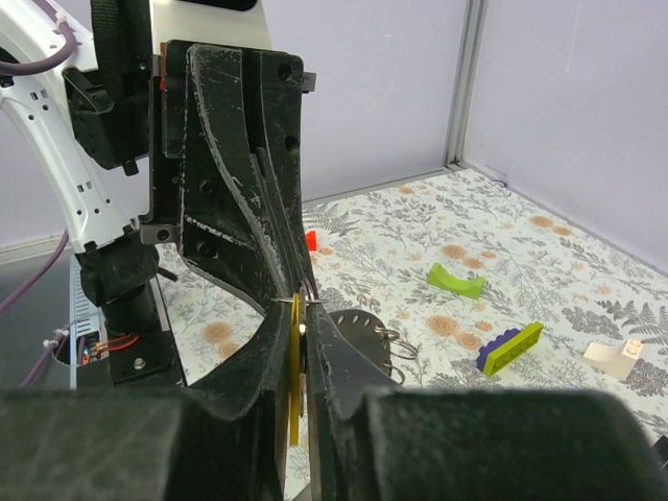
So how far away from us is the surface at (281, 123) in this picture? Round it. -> Depth: 0.20 metres.
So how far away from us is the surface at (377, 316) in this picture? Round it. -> Depth: 0.63 metres.
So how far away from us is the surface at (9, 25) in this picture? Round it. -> Depth: 0.36 metres.
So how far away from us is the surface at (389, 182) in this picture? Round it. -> Depth: 1.02 metres.
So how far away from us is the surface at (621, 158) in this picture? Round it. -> Depth: 0.76 metres.
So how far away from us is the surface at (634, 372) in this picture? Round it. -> Depth: 0.56 metres.
